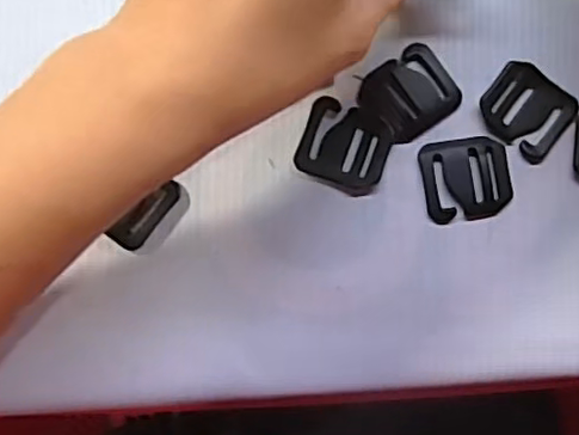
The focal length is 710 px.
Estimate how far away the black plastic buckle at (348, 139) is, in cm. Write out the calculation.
Edges: (302, 132), (387, 162)
Actual size: about 3.5 cm
Size in the image = sqrt((387 - 302)^2 + (162 - 132)^2) = 90 px
Distance = focal length * actual size / size in the image = 710 * 3.5 / 90 = 27.6 cm
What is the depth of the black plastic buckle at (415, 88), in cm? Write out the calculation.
Edges: (373, 120), (445, 69)
Actual size: about 3.5 cm
Size in the image = sqrt((445 - 373)^2 + (120 - 69)^2) = 88 px
Distance = focal length * actual size / size in the image = 710 * 3.5 / 88 = 28.2 cm
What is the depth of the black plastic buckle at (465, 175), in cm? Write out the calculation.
Edges: (422, 187), (510, 172)
Actual size: about 3.5 cm
Size in the image = sqrt((510 - 422)^2 + (187 - 172)^2) = 89 px
Distance = focal length * actual size / size in the image = 710 * 3.5 / 89 = 27.9 cm
